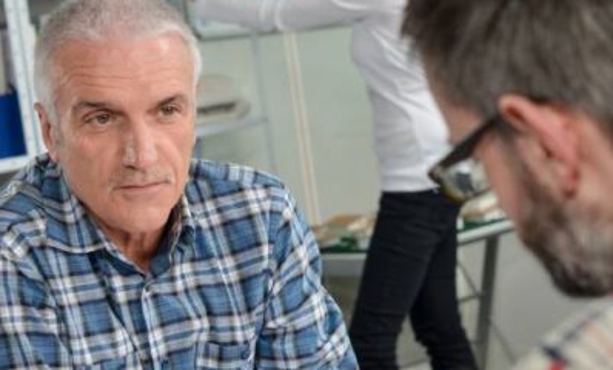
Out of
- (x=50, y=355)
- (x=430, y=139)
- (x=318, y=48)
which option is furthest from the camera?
(x=318, y=48)

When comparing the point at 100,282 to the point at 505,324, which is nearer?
the point at 100,282

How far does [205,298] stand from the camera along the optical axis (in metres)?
1.71

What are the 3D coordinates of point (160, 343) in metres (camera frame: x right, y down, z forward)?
(-0.17, 0.18, 1.67)

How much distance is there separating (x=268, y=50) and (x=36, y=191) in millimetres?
2720

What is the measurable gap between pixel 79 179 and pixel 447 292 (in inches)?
79.9

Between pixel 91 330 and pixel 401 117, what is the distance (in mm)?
1902

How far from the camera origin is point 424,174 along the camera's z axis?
3.39 m

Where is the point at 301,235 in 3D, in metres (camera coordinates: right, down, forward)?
(-0.01, 0.06, 1.79)

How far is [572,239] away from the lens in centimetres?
86

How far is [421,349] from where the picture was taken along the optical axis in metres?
4.60

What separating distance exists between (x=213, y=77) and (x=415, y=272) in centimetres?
92

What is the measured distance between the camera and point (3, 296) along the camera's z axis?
61.8 inches

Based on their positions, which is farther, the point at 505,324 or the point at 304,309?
the point at 505,324

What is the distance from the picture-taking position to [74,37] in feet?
5.46

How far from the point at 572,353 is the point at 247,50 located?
3.62 metres

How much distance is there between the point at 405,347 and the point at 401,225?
4.18ft

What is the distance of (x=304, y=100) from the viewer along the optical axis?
4.46 meters

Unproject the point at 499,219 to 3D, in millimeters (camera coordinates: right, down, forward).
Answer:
(520, 93, 3857)

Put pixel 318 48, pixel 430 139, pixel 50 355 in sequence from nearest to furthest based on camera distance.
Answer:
pixel 50 355
pixel 430 139
pixel 318 48

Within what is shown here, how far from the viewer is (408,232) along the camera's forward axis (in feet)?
11.1

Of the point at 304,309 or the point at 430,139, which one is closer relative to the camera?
the point at 304,309

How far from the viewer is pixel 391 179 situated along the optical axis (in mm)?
3431
